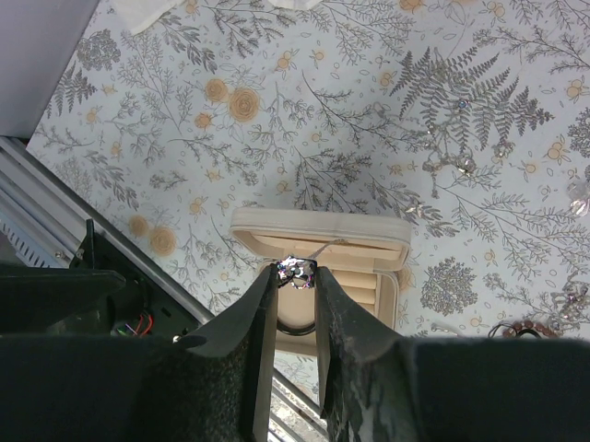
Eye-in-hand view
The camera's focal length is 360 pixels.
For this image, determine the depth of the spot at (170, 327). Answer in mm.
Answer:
463 millimetres
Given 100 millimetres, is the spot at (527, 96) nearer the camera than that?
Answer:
No
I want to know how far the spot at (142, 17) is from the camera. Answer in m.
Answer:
0.439 metres
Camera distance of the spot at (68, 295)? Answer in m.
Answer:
0.188 metres
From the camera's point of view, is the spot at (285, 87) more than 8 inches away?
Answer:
Yes
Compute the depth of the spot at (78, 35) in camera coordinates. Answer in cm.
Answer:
48.6 centimetres
